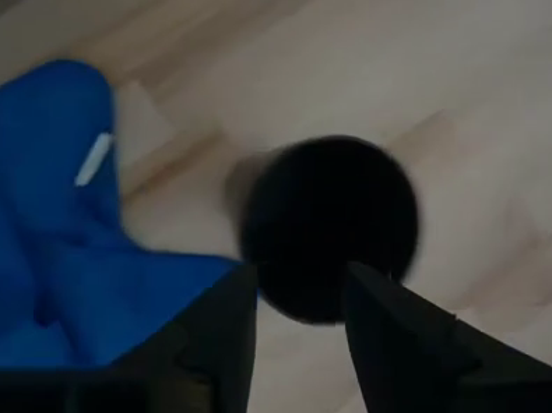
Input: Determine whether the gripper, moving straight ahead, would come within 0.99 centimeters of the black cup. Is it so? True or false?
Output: False.
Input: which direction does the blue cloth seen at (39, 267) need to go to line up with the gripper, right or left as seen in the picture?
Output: right
